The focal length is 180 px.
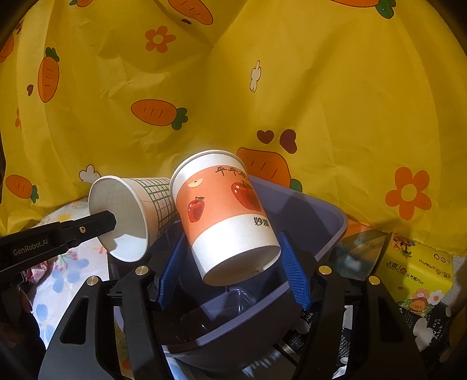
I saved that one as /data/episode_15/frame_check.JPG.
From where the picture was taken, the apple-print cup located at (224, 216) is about 9.8 cm away.
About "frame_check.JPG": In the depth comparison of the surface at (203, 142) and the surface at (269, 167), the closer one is the surface at (269, 167).
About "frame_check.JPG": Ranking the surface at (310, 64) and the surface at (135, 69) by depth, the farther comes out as the surface at (135, 69).
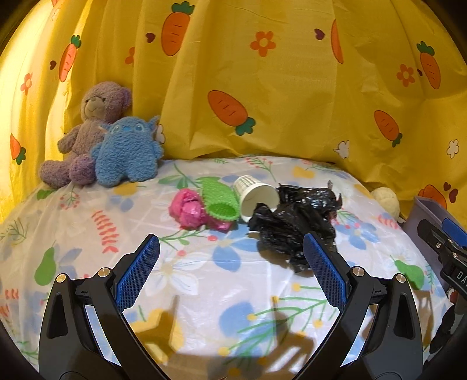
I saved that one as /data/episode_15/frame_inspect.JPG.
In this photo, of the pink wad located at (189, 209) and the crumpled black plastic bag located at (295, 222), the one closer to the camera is the crumpled black plastic bag.
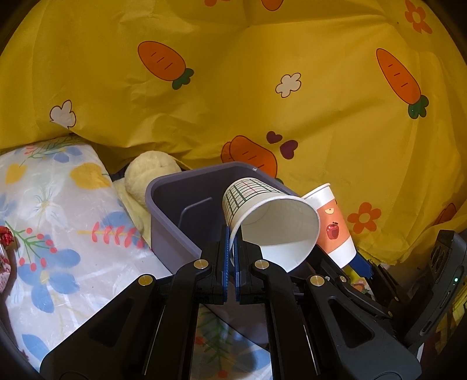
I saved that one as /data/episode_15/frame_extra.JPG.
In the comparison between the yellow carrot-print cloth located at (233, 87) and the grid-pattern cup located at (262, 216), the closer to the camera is the grid-pattern cup.
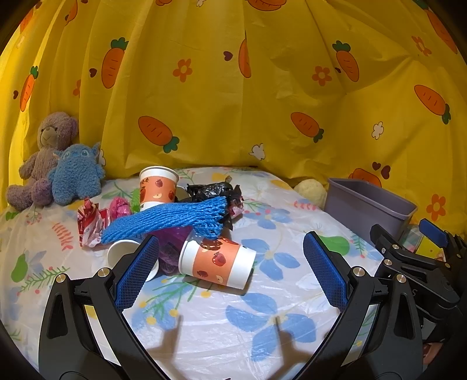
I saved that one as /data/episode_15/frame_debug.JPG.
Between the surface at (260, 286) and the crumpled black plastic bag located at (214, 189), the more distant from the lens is the crumpled black plastic bag located at (214, 189).
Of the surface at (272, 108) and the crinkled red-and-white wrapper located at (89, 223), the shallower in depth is the crinkled red-and-white wrapper located at (89, 223).
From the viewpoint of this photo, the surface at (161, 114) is 52.1 cm away.
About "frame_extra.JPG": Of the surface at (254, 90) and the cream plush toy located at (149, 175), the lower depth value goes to the cream plush toy located at (149, 175).
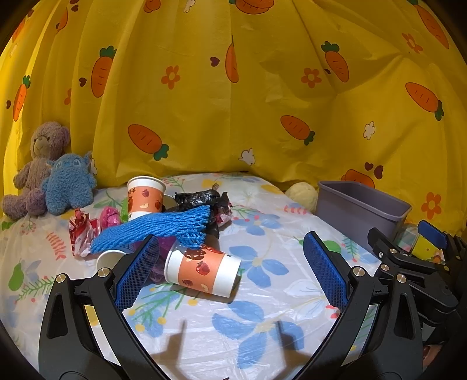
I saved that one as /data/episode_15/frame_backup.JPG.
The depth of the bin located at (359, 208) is 27.8 cm.
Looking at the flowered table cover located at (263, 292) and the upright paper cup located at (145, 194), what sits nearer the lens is the flowered table cover.
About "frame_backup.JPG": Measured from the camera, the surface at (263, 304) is 18.5 cm away.
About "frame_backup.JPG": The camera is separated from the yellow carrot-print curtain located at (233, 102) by 47.1 cm.
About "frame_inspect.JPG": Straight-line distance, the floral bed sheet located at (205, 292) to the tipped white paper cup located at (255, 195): 15.9 cm.
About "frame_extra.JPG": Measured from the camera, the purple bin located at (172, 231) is 13.6 cm away.
